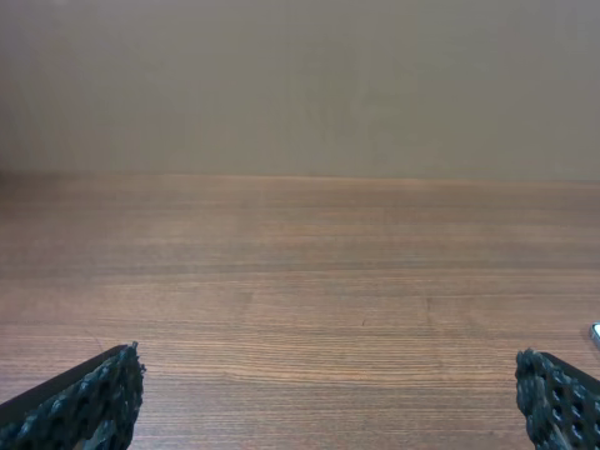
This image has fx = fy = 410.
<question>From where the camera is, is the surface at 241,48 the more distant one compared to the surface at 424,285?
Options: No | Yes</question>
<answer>Yes</answer>
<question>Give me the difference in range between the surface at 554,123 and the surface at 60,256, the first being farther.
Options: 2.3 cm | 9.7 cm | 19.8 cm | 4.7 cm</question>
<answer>9.7 cm</answer>
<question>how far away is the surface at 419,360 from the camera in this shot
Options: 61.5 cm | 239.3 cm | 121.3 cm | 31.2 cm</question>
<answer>31.2 cm</answer>
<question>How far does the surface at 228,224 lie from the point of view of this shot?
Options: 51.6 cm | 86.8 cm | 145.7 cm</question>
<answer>51.6 cm</answer>
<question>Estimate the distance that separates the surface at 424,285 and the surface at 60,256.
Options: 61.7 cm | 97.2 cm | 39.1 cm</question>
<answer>39.1 cm</answer>
